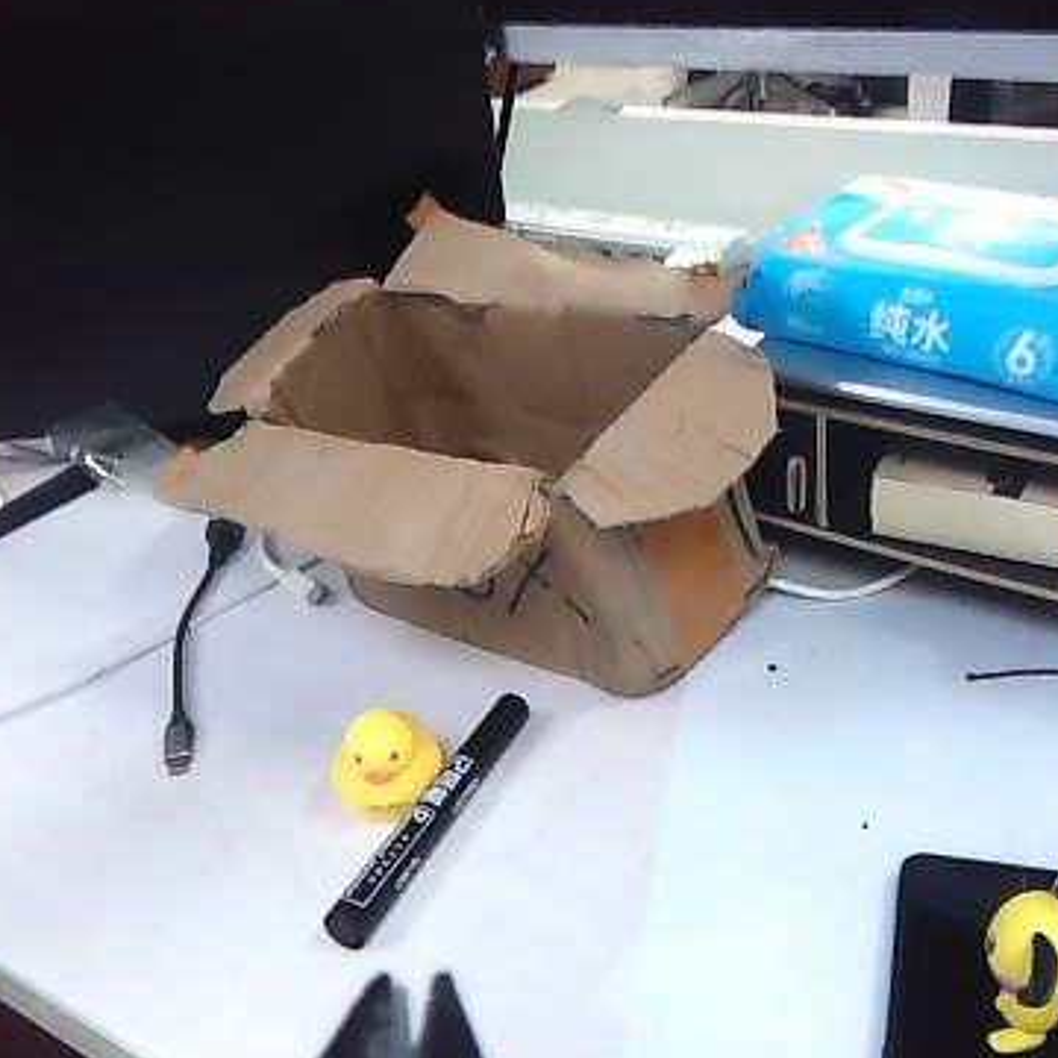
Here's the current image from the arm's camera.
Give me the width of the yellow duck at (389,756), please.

Around 0.040 meters.

